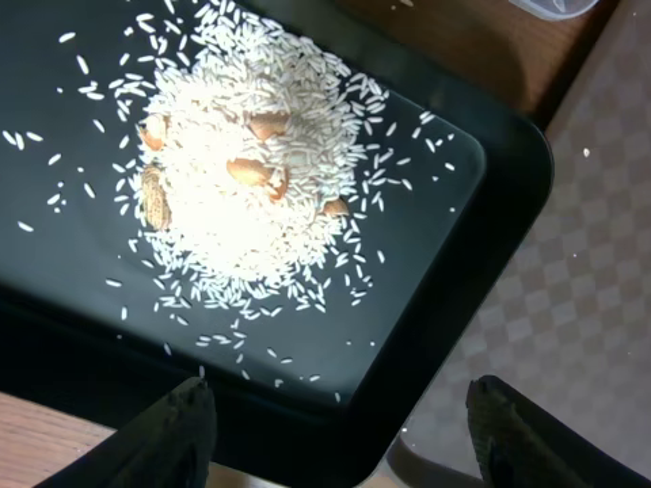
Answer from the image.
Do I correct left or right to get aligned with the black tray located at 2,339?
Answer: left
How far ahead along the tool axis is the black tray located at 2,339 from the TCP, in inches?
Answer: 3.2 in
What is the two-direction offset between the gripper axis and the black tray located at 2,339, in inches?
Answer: left by 5.7 in, down by 1.9 in
